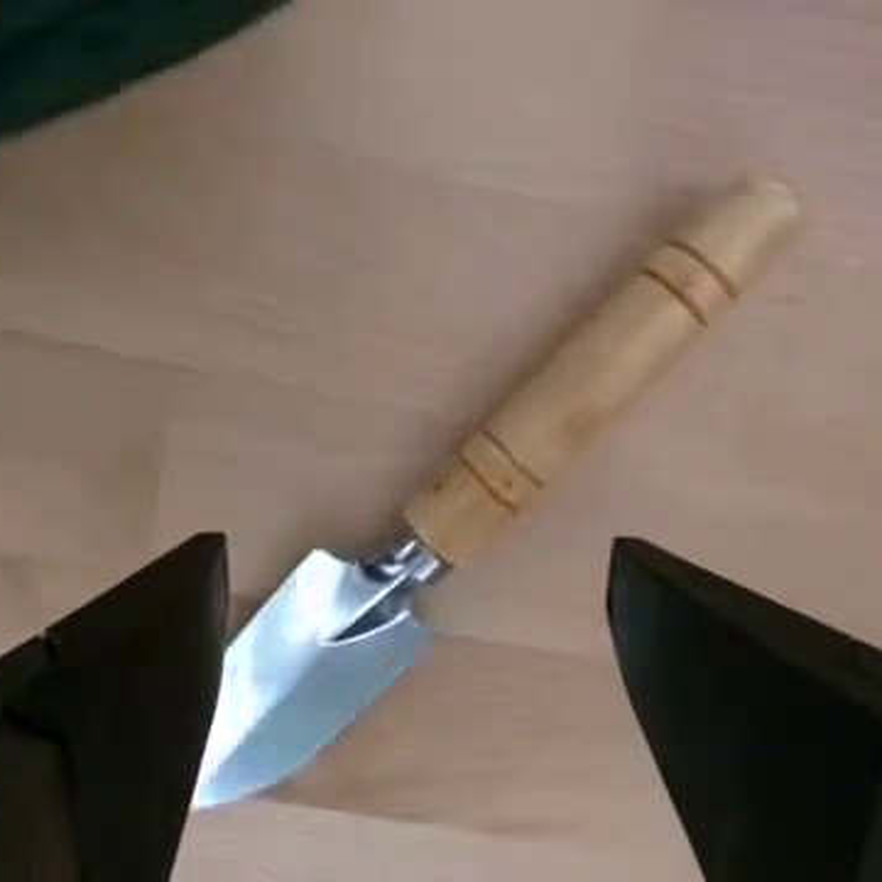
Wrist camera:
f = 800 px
- How far is the trowel at (491, 501) displaced sideways from the gripper fingers? In metres, please. A rough figure will do.
- Right 0.02 m.
- Advance the TCP 0.02 m along its approach direction: would it remain short of the trowel at (491, 501)? Write 1 for yes and 0 for no.
- 1
